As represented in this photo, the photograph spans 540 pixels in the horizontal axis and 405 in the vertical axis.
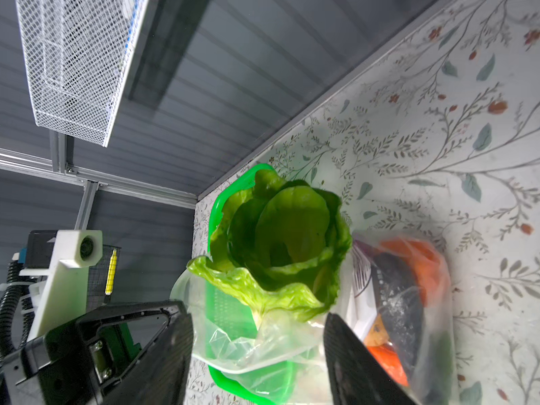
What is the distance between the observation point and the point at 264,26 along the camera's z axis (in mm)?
380

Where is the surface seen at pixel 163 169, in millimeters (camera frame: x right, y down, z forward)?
(-380, -108, 786)

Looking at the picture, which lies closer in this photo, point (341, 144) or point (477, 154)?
point (477, 154)

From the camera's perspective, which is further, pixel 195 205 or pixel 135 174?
pixel 195 205

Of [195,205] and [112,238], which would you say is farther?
[195,205]

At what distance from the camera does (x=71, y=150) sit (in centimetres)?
65.2

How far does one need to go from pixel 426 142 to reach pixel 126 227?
90.1cm

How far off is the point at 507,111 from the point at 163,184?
932mm

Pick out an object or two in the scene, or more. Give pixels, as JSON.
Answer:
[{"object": "zipper strip", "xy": [248, 366]}, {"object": "pale-green cabbage", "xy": [280, 238]}]

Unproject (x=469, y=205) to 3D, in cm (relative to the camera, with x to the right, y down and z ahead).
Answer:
(23.1, 0.3, 27.7)

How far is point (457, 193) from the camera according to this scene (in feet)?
0.944

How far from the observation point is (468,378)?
0.832 feet

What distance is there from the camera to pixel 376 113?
1.277 ft

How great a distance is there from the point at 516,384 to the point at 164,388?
1.069 feet

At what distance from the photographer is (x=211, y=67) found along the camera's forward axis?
0.442 meters

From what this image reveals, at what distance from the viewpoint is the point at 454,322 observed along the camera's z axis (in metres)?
0.270

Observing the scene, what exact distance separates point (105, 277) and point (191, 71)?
1.938 ft

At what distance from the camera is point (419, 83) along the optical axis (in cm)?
34.4
